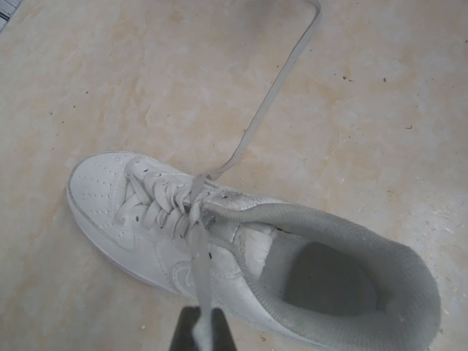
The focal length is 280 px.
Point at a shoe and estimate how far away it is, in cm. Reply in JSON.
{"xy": [127, 193], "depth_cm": 21.8}
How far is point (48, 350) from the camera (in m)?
0.255
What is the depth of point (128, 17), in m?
0.373
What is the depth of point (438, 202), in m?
0.232
